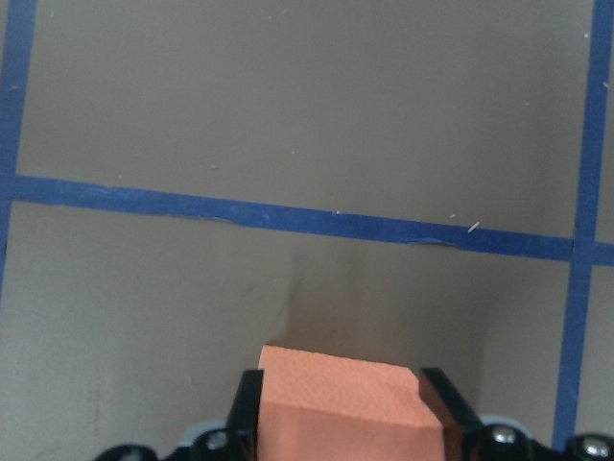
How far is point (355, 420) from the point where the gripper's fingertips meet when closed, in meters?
0.03

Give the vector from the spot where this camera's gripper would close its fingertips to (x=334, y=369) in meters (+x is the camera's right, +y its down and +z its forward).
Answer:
(-0.003, -0.008, 0.003)

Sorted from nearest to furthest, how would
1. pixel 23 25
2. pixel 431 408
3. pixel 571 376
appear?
pixel 431 408 < pixel 23 25 < pixel 571 376

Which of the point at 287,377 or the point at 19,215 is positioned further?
the point at 19,215

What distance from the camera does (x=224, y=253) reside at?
17.5 centimetres

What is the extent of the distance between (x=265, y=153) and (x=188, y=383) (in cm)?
9.6

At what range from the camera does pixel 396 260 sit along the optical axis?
7.15 inches

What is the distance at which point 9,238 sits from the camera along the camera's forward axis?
16.8 centimetres

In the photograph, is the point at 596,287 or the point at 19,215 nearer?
the point at 19,215

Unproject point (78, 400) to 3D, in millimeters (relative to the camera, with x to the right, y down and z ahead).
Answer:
(-91, 67, 171)

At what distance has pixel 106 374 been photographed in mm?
172

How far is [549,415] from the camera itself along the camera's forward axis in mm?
188

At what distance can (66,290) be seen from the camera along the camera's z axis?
170 millimetres

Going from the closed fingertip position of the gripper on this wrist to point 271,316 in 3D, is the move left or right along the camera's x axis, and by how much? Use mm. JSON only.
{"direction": "left", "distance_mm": 27}

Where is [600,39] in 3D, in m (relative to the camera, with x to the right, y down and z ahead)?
(0.123, -0.081, 0.189)

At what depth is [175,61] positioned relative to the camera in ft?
0.57

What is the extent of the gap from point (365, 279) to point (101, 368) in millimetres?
109

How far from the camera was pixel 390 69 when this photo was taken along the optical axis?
0.593 feet

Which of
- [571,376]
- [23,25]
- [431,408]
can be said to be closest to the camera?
[431,408]

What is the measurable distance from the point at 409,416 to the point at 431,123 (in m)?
0.11

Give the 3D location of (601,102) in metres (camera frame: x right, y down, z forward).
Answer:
(0.124, -0.054, 0.190)

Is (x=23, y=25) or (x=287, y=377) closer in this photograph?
(x=287, y=377)

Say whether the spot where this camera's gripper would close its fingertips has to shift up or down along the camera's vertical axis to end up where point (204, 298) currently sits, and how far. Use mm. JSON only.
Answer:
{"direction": "up", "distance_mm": 32}

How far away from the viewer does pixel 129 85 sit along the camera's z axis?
17.2 cm

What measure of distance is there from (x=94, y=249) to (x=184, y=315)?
0.141ft

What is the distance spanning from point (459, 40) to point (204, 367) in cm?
16.8

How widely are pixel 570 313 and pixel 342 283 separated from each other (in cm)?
9.9
